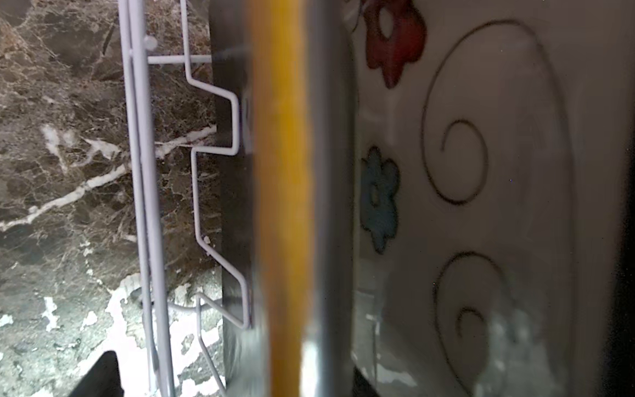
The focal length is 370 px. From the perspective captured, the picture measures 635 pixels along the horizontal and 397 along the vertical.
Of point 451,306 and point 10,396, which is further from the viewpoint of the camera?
point 10,396

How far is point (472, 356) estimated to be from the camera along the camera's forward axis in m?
0.101

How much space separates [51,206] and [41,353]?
3.30 inches

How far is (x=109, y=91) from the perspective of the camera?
0.190 meters

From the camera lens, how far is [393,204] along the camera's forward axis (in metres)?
0.132

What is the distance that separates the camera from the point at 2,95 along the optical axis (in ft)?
0.505

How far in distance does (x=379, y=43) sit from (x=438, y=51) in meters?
0.031

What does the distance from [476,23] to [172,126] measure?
0.605ft

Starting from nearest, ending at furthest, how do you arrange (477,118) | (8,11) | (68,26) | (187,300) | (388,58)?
(477,118) → (388,58) → (8,11) → (68,26) → (187,300)

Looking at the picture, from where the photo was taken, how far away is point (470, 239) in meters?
0.098

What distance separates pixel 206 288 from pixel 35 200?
0.128 meters

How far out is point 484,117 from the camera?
0.290 ft

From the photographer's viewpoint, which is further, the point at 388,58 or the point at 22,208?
the point at 22,208

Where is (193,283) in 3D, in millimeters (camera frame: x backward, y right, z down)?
(-253, -89, 56)

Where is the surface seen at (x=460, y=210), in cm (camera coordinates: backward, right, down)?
(-10.0, 3.2, 0.2)

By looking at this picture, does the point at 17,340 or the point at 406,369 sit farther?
the point at 17,340

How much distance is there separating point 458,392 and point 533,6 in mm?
83

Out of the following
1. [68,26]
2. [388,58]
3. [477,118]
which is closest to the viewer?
[477,118]

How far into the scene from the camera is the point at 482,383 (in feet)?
0.323

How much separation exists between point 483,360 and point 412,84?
66 millimetres

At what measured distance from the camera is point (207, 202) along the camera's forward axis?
249mm

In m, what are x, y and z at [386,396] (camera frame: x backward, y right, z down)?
(-0.147, 0.021, 0.064)

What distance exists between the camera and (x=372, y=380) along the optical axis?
155 mm
